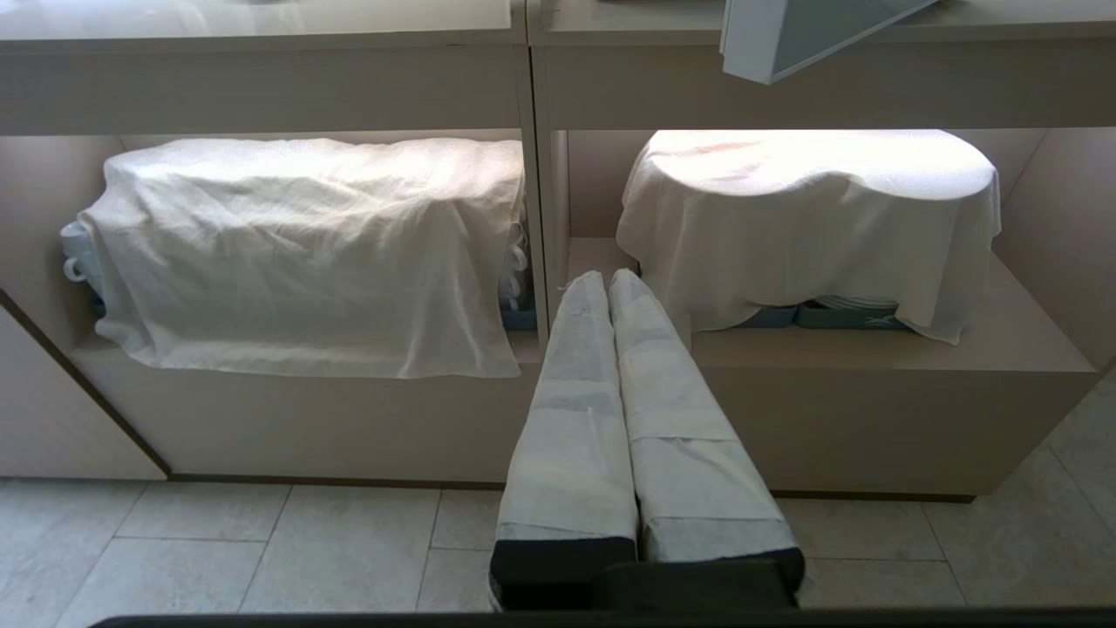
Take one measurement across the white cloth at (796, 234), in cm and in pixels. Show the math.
True size ≈ 54.7 cm
Endpoints: (617, 232), (992, 237)
Size in the image = √((992 - 617)² + (237 - 232)²) = 375 px
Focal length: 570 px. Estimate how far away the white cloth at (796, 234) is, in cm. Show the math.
Depth = focal length × true size / size in the image = 570 × 54.7 / 375 = 83.1 cm
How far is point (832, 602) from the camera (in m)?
1.010
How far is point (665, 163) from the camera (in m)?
0.849
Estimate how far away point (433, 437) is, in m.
1.061
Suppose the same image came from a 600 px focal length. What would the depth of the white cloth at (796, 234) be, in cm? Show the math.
Depth = focal length × true size / size in the image = 600 × 54.7 / 375 = 87.5 cm
